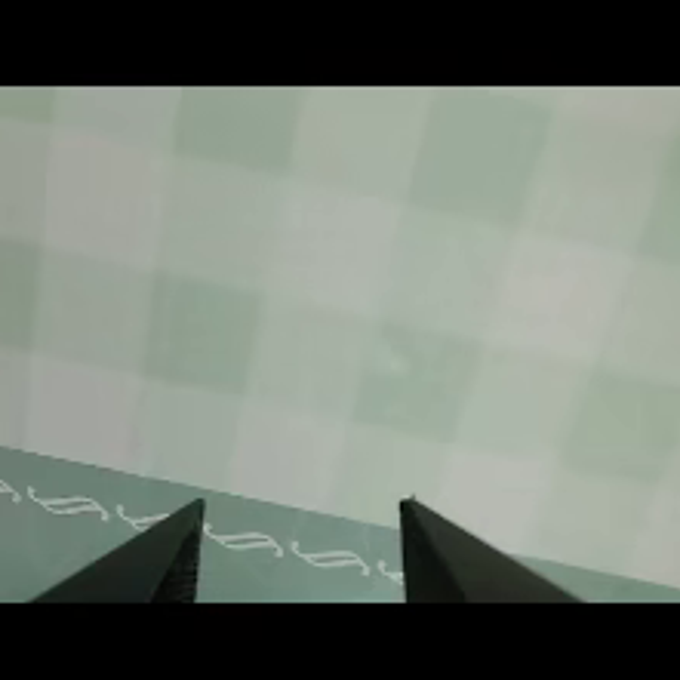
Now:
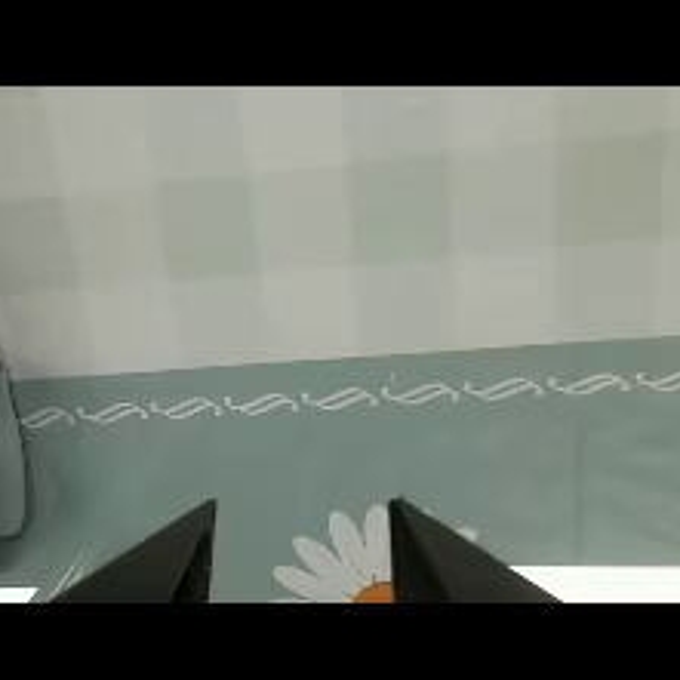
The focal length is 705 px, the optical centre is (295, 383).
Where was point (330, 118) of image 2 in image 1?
out of view
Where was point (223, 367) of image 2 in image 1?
[550, 562]
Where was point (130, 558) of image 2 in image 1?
on the gripper
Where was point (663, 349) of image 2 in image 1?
out of view
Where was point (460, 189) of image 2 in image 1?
out of view
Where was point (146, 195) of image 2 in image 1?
[557, 363]
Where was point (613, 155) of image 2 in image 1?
out of view
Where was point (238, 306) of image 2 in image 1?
[600, 506]
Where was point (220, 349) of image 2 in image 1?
[556, 543]
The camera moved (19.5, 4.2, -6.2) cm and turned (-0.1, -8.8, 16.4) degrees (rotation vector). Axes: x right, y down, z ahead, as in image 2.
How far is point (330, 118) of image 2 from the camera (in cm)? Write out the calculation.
Match in image 1: out of view, so can't triangulate
Depth by eye ≈ 28.7 cm
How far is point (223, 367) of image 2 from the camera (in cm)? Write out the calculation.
Match in image 1: (550, 562)
Lens distortion: small
With the camera's turn undone = (550, 562) rotated by (0.1, 8.8, -16.4) degrees = (724, 473)
Parallax in x = 724 - 223 = 501 px
Pixels from centre = 724 - 295 = 429 px
Depth = (focal length · move right - pixels from centre · move ahead) / parallax = (705 · 19.5 - 429 · (-6.2)) / 501 = (13747.5 - (-2659.8)) / 501 = 16407.3 / 501 = 32.7 cm
